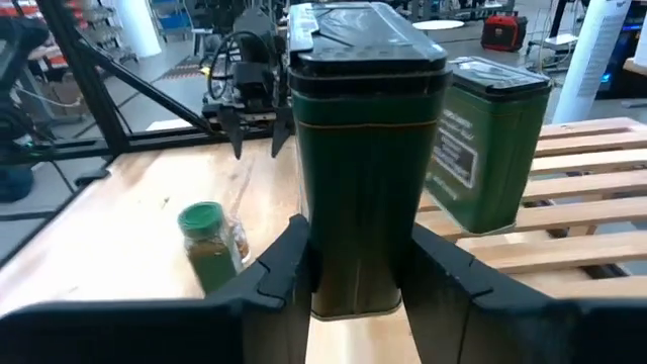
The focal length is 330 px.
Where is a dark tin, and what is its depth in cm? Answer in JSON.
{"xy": [365, 152], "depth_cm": 7.0}
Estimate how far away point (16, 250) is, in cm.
50.8
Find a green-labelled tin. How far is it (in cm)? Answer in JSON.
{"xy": [486, 152], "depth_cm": 16.3}
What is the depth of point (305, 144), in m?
0.069
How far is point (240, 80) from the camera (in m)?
0.510
